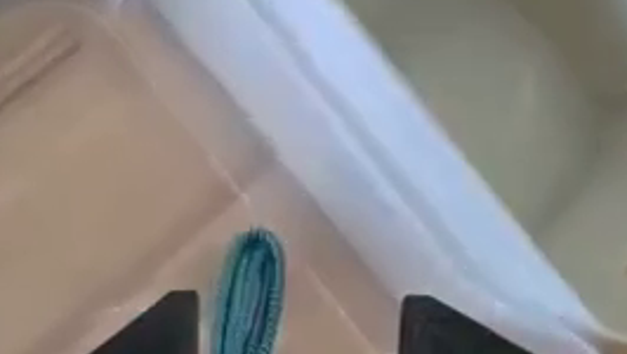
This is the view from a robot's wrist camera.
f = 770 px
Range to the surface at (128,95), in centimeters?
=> 23.3 cm
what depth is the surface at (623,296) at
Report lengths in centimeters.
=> 22.7 cm
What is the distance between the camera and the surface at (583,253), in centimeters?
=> 26.9 cm
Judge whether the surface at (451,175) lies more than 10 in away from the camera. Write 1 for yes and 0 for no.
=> 0
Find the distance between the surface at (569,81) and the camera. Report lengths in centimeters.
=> 31.7 cm
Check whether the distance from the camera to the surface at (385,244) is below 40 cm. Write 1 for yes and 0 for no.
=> 1
